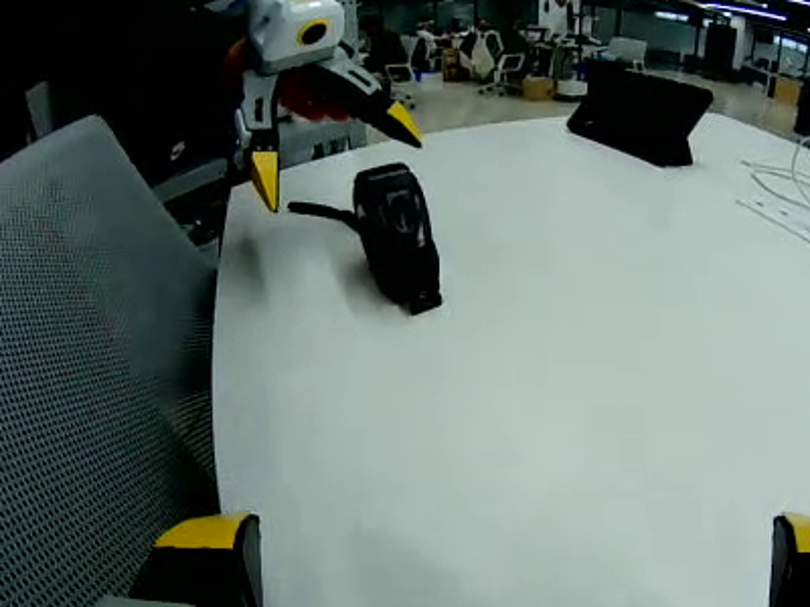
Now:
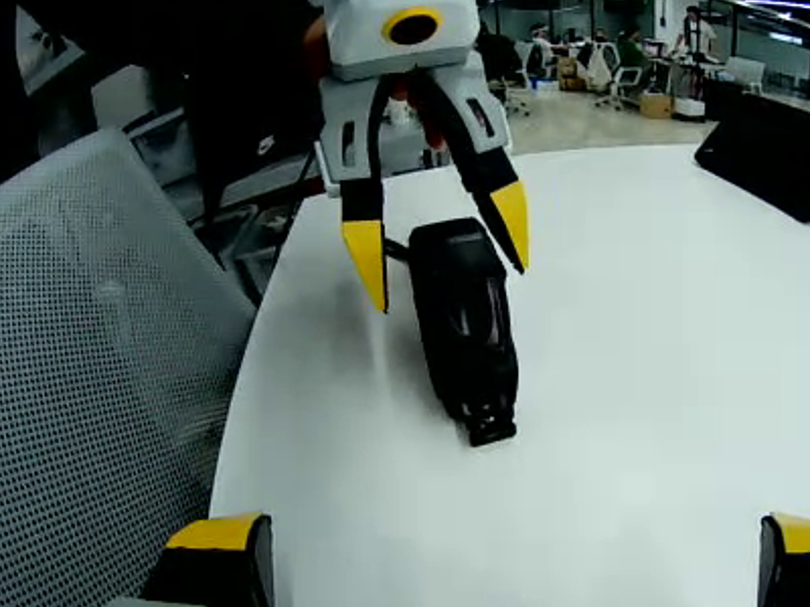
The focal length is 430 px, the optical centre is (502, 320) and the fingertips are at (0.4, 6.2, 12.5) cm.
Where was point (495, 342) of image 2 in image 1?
[421, 244]
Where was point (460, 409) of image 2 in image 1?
[402, 298]
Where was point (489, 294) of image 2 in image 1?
[416, 211]
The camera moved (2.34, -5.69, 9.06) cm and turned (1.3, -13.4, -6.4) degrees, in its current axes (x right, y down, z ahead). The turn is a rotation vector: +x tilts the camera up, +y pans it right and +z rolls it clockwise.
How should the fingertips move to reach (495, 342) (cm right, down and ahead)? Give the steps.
In image 1: (421, 244)
Lens distortion: small
With the camera's turn undone = (421, 244) rotated by (-1.3, 13.4, 6.4) degrees = (531, 252)
Parallax in y = 252 - 342 = -90 px
Pixels from centre = 252 - 320 = -68 px
Depth = (focal length * move down - pixels from centre * move ahead) / parallax = (430 * (-5.69) - (-68) * 9.06) / (-90) = (-2446.7 - (-616.08)) / (-90) = -1830.62 / (-90) = 20.3 cm
Right of the camera = (x - centre x) * depth / focal length = (495 - 502) * 20.3 / 430 = -0.3 cm
Down from the camera = (y - centre y) * depth / focal length = (342 - 320) * 20.3 / 430 = 1.0 cm
From the fingertips = (right, down, depth) - fingertips = (-0.3, 1.0, 20.3) - (0.4, 6.2, 12.5) = (-0.7, -5.2, 7.8) cm
Would closing now pinch that exact spot? no
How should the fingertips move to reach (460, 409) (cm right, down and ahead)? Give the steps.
In image 1: (402, 298)
Lens distortion: small
With the camera's turn undone = (402, 298) rotated by (-1.3, 13.4, 6.4) degrees = (507, 303)
Parallax in y = 303 - 409 = -106 px
Pixels from centre = 303 - 320 = -17 px
Depth = (focal length * move down - pixels from centre * move ahead) / parallax = (430 * (-5.69) - (-17) * 9.06) / (-106) = (-2446.7 - (-154.02)) / (-106) = -2292.68 / (-106) = 21.6 cm
Right of the camera = (x - centre x) * depth / focal length = (460 - 502) * 21.6 / 430 = -2.1 cm
Down from the camera = (y - centre y) * depth / focal length = (409 - 320) * 21.6 / 430 = 4.5 cm
From the fingertips = (right, down, depth) - fingertips = (-2.1, 4.5, 21.6) - (0.4, 6.2, 12.5) = (-2.5, -1.7, 9.1) cm
Would closing now pinch that exact spot? no
